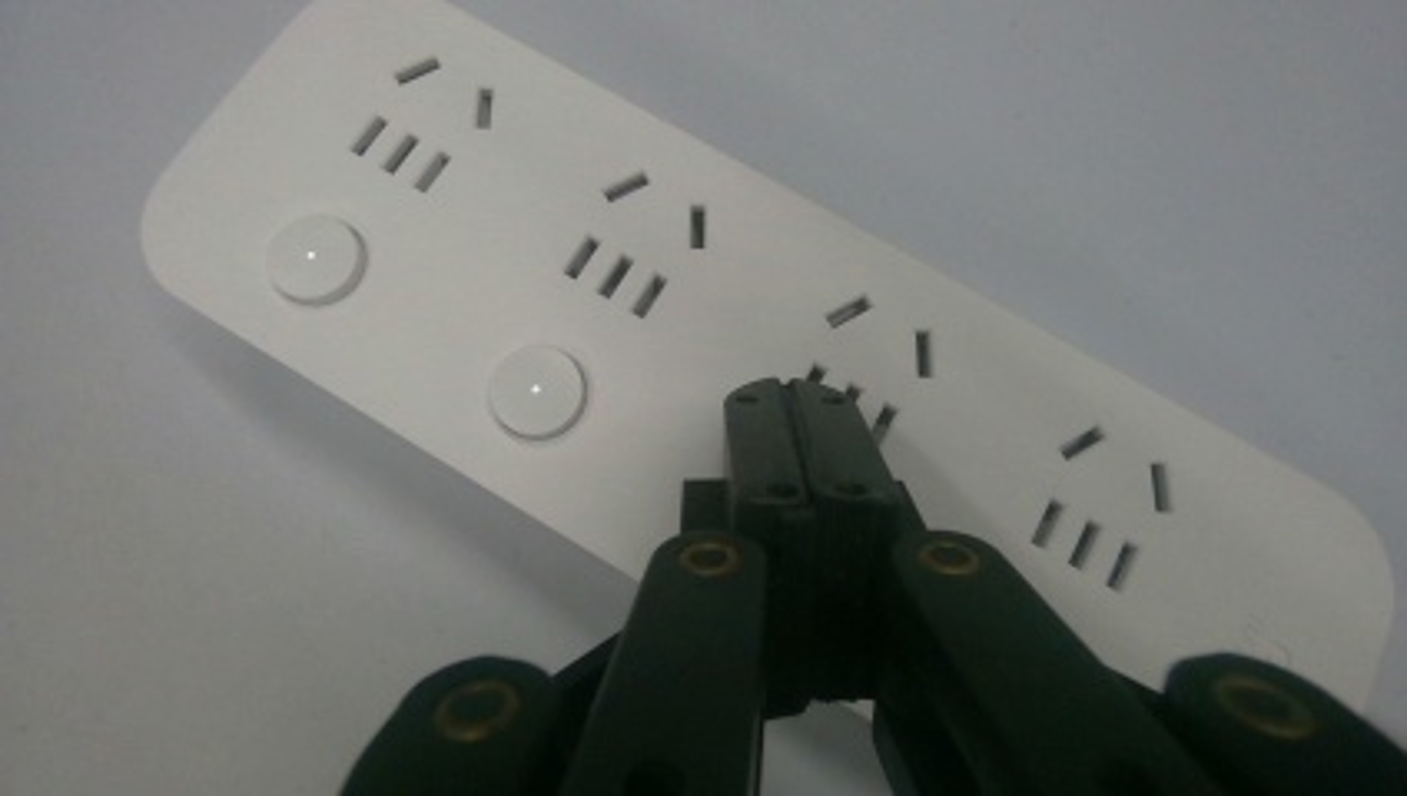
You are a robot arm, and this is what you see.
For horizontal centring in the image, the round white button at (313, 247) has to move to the right.
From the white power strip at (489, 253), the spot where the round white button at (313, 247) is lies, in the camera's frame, 0.027 m left, 0.001 m up and 0.002 m back.
